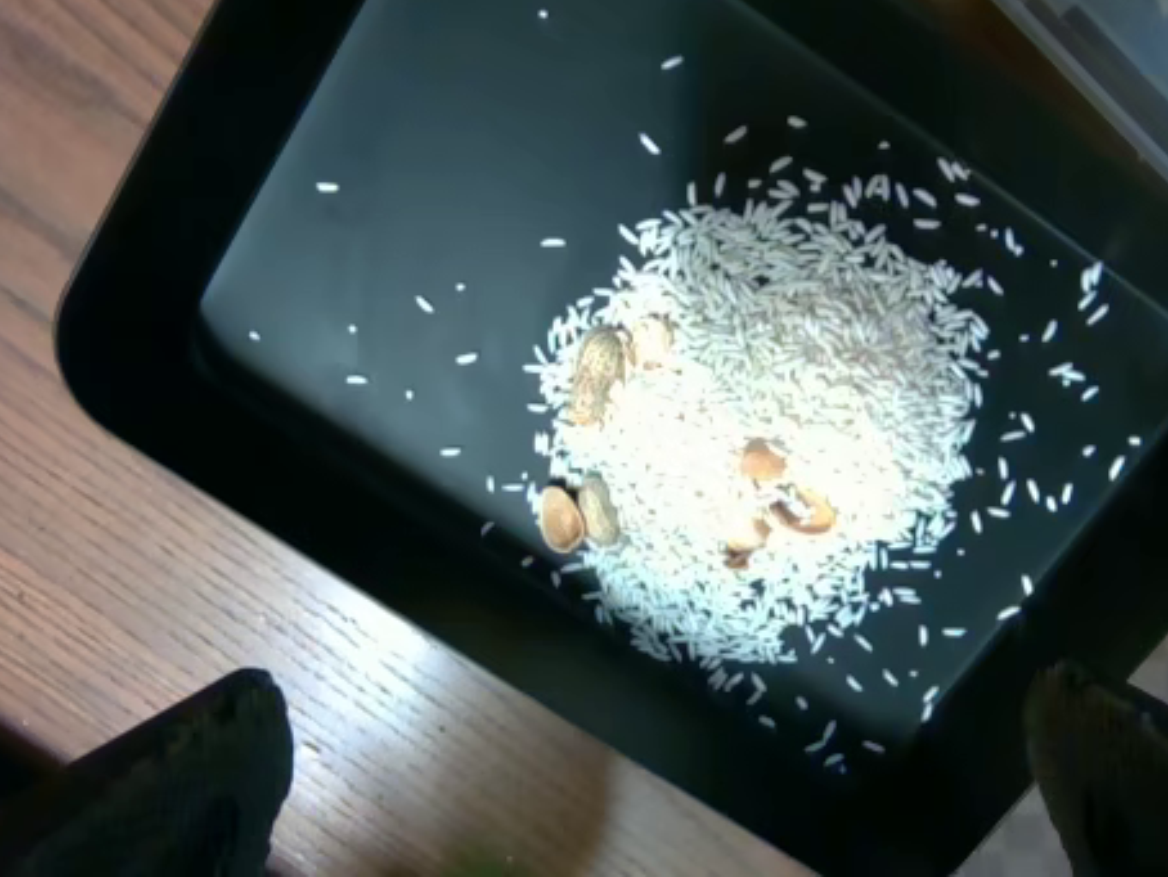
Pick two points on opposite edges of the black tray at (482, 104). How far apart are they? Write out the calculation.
True span ≈ 27.1 cm
Opposite edges: (207, 26), (1164, 630)
Span in the image = √((1164 − 207)² + (630 − 26)²) = 1132 px
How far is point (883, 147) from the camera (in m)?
0.223
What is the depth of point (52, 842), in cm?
6.0
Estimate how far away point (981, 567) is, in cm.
24.6
